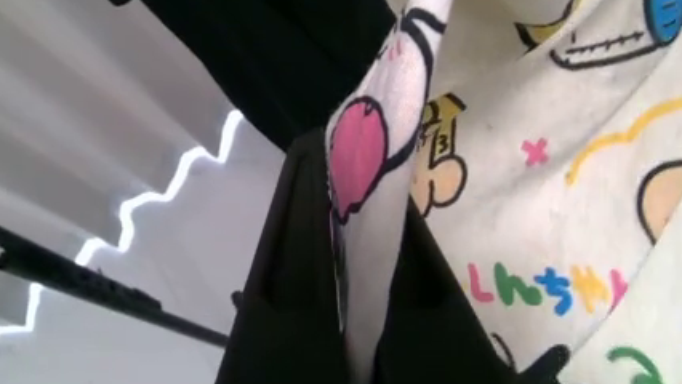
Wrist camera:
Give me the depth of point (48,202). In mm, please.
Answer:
approx. 1272 mm
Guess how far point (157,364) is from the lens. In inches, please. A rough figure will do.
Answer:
approx. 48 in
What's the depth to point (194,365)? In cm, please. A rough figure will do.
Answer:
approx. 120 cm
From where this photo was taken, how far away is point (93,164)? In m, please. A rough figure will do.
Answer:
approx. 1.30 m
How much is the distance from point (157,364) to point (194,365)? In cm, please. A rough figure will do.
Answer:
approx. 10 cm
